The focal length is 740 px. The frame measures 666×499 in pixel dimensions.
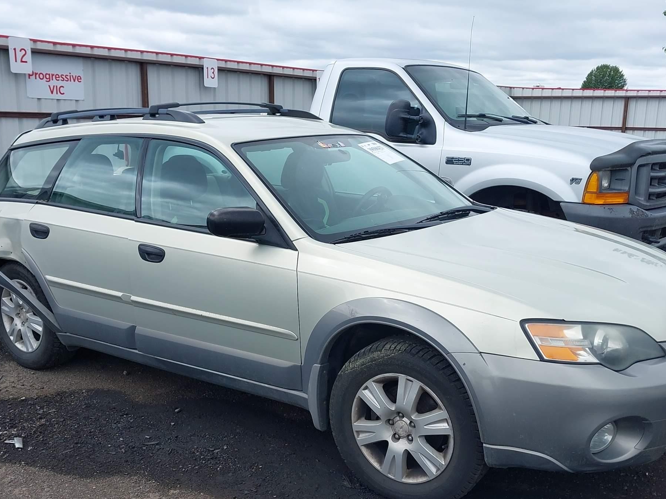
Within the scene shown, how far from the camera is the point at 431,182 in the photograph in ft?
15.6

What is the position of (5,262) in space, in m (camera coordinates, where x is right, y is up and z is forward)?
(-2.24, -0.09, 5.13)

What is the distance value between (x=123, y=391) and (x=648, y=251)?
10.9 ft

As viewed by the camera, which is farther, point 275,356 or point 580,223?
point 580,223

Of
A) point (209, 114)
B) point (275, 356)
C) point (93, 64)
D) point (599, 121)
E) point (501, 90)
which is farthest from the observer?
point (599, 121)

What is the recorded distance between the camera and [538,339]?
2.93 metres

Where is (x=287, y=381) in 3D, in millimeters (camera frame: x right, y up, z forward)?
(-225, -658, 3669)

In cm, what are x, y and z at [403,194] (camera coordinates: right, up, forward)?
(42, 32, 440)

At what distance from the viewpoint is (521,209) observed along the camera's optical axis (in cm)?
637

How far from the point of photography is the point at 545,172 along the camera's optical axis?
6020mm

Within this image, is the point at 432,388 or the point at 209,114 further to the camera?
the point at 209,114

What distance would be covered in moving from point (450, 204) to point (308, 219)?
1.12m

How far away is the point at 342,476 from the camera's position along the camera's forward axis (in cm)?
365

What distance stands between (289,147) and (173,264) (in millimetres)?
932

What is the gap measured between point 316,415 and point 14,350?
271 centimetres

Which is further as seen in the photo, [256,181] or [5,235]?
[5,235]

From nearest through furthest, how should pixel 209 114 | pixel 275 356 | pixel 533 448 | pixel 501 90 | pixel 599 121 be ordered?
pixel 533 448
pixel 275 356
pixel 209 114
pixel 501 90
pixel 599 121

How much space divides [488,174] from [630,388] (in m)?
3.59

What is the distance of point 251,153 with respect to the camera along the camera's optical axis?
4044mm

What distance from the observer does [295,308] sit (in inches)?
140

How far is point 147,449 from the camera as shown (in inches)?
157

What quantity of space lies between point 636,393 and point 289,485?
167 centimetres

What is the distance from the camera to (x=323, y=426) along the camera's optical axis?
3622 millimetres
